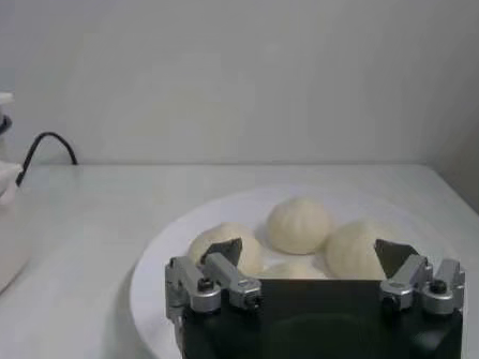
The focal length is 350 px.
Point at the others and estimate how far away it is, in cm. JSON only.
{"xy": [300, 224], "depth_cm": 37.4}
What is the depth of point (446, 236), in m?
0.46
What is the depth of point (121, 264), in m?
0.39
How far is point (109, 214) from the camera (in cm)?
48.2
